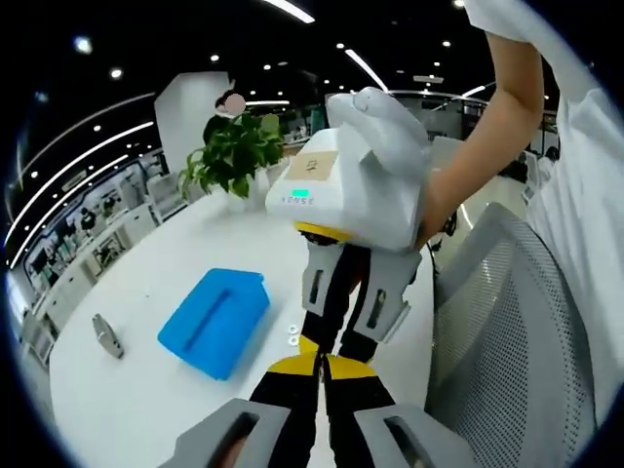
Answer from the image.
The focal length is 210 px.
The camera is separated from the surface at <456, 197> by 158 mm.
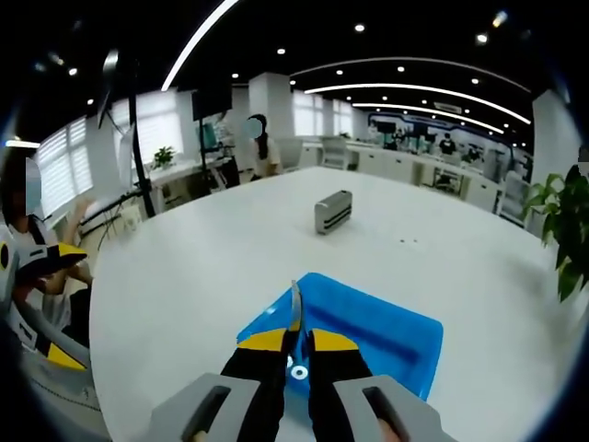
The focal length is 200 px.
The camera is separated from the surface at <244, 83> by 3407 mm.
